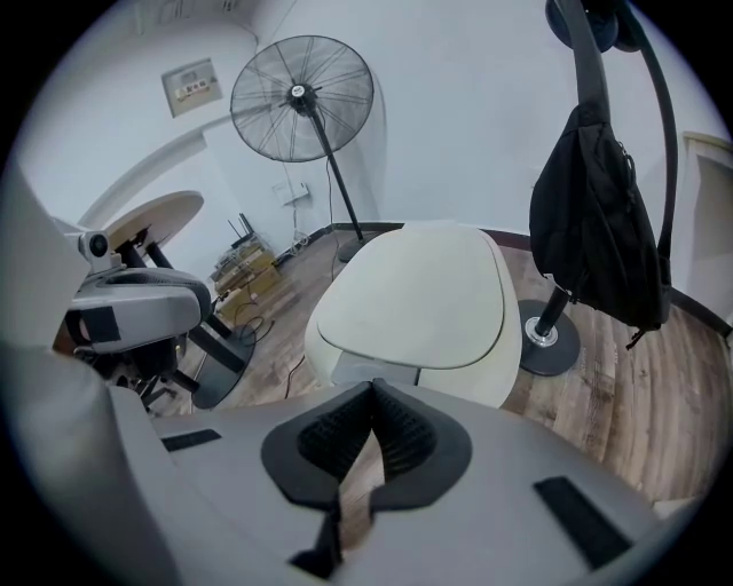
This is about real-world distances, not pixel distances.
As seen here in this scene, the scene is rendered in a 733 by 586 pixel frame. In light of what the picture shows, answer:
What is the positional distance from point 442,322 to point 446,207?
1055 mm

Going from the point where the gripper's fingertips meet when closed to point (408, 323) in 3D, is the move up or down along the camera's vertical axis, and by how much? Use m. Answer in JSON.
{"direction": "up", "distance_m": 0.026}

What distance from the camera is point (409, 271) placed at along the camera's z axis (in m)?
0.202

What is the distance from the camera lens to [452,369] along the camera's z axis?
11.1cm

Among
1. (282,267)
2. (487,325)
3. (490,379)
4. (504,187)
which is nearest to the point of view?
(490,379)

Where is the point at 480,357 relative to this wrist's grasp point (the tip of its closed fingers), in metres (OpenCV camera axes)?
(0.088, -0.006, 0.003)

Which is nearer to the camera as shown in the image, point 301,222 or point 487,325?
point 487,325

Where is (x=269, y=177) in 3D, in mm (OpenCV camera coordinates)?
(-959, -1123, 1366)

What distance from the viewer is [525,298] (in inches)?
22.00

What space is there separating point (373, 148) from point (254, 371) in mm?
1509

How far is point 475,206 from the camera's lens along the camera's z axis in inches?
32.08

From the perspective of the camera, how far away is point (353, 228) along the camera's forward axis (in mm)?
1713

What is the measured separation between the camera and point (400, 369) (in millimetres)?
122

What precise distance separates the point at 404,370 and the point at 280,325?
3.237 feet

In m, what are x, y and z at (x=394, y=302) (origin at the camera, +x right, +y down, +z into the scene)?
(0.026, 0.009, 0.175)

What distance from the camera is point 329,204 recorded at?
1.718 meters

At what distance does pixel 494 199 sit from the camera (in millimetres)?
722

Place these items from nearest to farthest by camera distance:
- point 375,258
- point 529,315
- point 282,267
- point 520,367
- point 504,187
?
point 375,258, point 520,367, point 529,315, point 504,187, point 282,267

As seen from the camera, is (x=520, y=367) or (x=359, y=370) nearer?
(x=359, y=370)

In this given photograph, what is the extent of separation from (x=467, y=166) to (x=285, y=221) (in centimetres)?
165.3

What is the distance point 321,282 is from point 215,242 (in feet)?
3.832

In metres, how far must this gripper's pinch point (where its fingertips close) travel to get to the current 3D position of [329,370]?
0.053

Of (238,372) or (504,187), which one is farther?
(238,372)

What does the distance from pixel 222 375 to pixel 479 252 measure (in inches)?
48.02

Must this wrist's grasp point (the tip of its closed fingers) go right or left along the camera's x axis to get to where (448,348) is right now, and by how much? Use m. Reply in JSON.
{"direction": "right", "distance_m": 0.068}

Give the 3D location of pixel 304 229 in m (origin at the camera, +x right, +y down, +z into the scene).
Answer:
(-0.709, -0.705, 1.778)

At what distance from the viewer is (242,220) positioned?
51.10 inches
